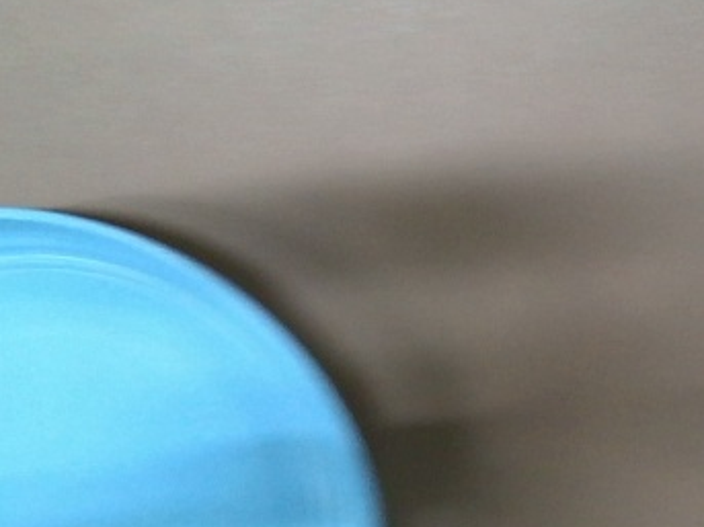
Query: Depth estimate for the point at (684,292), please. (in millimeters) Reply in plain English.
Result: From where the picture was taken, the point at (684,292) is about 223 mm away.
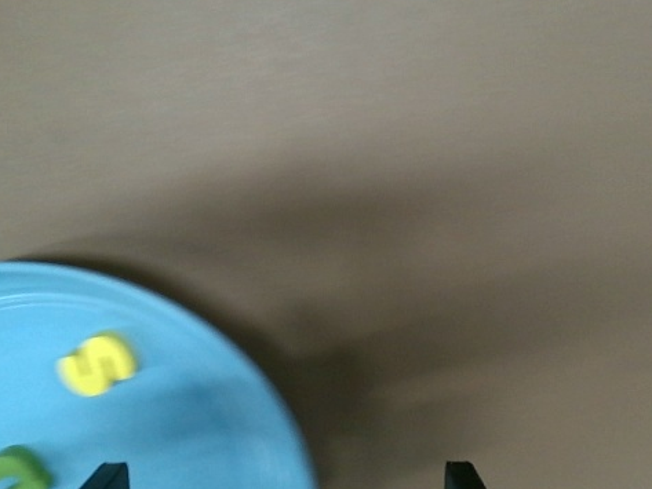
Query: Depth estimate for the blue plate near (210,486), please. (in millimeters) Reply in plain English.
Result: From where the picture was taken, the blue plate near (210,486) is about 207 mm away.
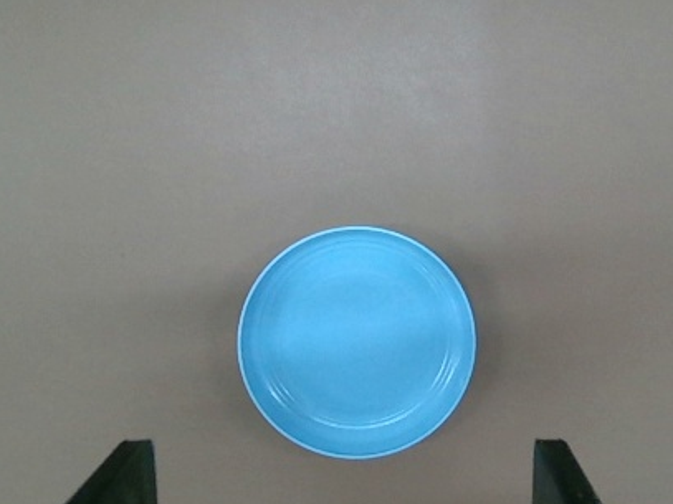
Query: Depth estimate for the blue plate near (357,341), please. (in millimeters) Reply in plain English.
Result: From where the picture was taken, the blue plate near (357,341) is about 556 mm away.
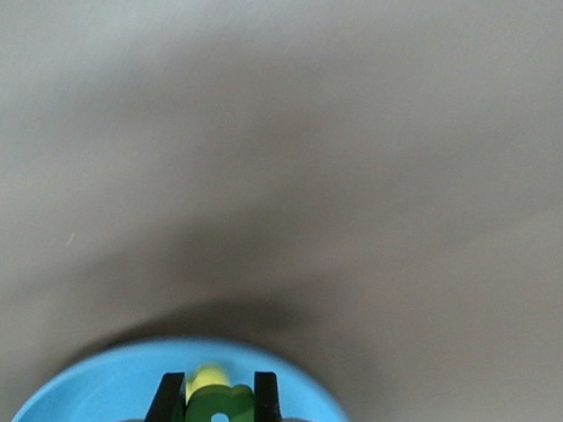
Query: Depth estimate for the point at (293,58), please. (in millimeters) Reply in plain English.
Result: From where the picture was taken, the point at (293,58) is about 203 mm away.
